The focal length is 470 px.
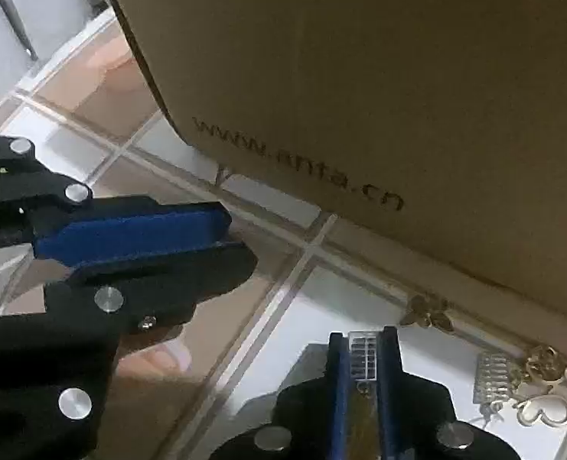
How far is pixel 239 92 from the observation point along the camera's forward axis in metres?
0.123

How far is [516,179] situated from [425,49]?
0.034 meters

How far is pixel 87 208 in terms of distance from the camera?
12.6 cm

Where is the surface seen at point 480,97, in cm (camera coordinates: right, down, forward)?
(3.4, -2.4, 7.6)

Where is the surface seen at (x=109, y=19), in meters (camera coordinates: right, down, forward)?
(-0.113, -0.130, 0.262)

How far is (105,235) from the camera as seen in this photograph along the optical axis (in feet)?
0.412

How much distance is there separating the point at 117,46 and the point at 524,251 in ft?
0.759

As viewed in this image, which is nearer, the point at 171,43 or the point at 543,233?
the point at 543,233

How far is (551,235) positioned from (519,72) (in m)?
0.045

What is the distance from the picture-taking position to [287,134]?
127mm

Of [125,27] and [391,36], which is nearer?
[391,36]

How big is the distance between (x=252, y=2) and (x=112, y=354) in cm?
8.1

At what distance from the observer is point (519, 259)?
109mm

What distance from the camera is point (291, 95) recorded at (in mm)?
110

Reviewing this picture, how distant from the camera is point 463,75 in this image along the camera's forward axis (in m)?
0.075

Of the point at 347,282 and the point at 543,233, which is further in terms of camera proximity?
the point at 347,282

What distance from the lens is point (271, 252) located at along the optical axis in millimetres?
148
